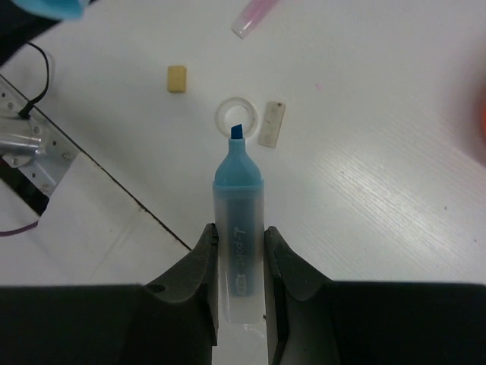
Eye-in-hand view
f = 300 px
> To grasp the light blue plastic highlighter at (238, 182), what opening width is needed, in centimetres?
2.2 cm.
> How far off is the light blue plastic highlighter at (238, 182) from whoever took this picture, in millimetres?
129 mm.
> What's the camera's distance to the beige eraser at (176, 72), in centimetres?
38.2 cm.
